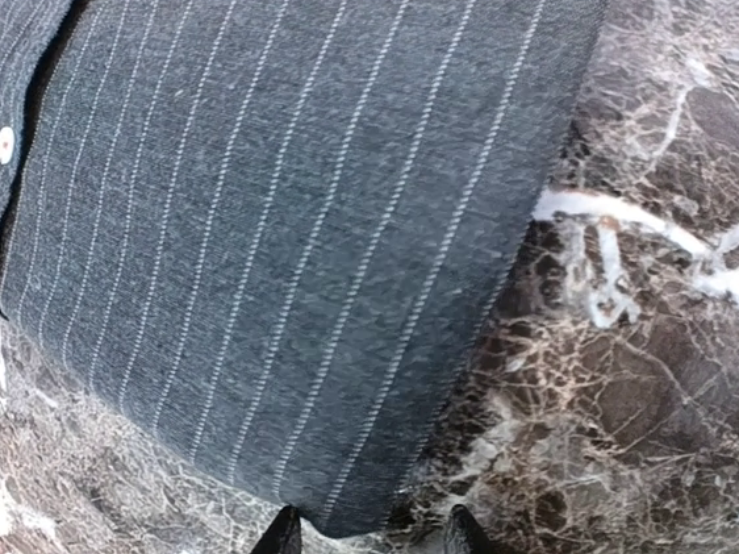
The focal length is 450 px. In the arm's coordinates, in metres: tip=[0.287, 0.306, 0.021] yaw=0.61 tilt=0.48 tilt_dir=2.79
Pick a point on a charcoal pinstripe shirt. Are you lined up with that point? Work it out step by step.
Charcoal pinstripe shirt: pixel (254, 213)
Going straight down, the gripper lands at: (379, 515)
Error right in the picture ≈ -0.027 m
Error up in the picture ≈ 0.070 m
Picture right, in the arm's axes = (cos(yaw), sin(yaw)) = (cos(0.61), sin(0.61)) = (0.820, 0.573)
Picture up, in the arm's axes = (-sin(yaw), cos(yaw)) = (-0.573, 0.820)
Move = error right * picture right + error up * picture up = -0.027 * (0.820, 0.573) + 0.070 * (-0.573, 0.820) = (-0.062, 0.042) m
New position = tip + move = (0.287, 0.306) + (-0.062, 0.042) = (0.225, 0.348) m
Distance to move = sqrt((-0.062)^2 + 0.042^2) = 0.075 m
Lined up (within 0.02 m)? 0.075 >= 0.02, so no
